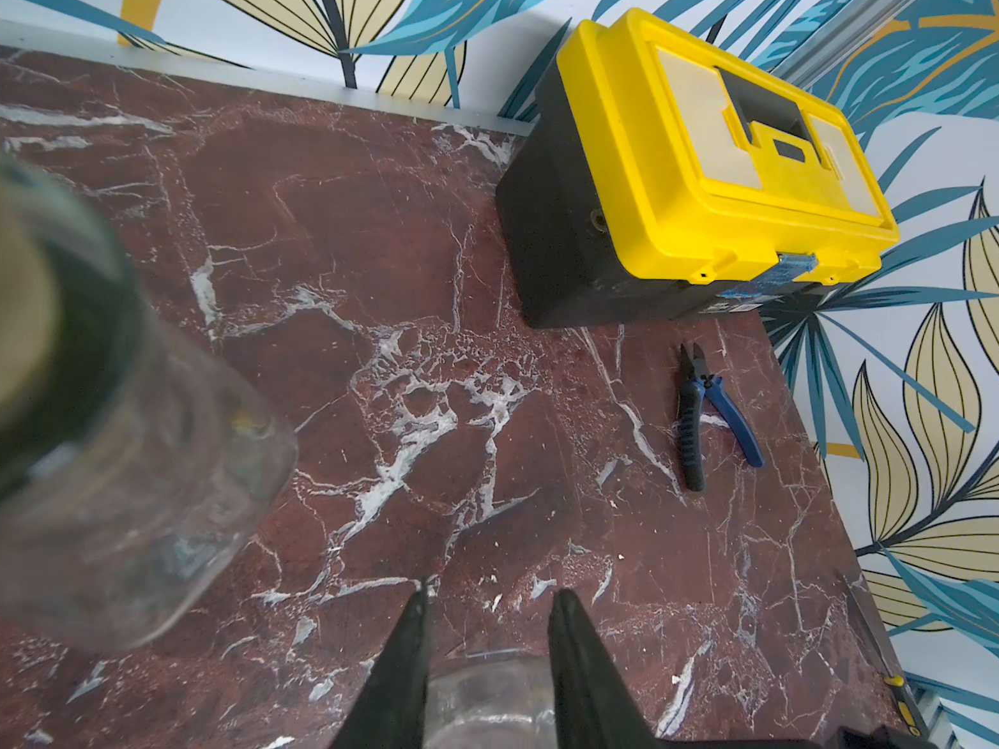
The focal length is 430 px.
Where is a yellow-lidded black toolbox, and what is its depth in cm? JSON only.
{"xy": [690, 191], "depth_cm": 24.6}
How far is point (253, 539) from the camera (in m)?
0.250
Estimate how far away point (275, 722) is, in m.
0.230
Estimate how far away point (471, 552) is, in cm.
30.8
